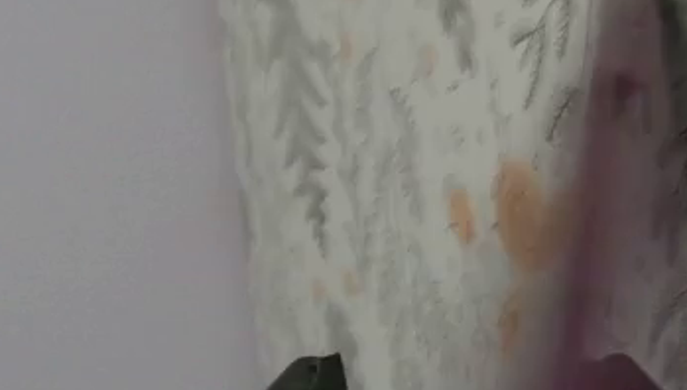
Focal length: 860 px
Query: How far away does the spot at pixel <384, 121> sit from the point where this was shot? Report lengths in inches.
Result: 12.2
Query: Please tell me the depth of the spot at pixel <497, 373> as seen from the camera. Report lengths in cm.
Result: 25.9
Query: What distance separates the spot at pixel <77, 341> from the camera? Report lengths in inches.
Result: 23.5
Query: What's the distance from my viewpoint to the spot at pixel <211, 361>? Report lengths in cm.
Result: 62.9
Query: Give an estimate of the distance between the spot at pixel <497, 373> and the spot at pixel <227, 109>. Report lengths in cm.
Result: 37.0
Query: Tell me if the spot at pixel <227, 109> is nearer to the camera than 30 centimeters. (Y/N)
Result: N.
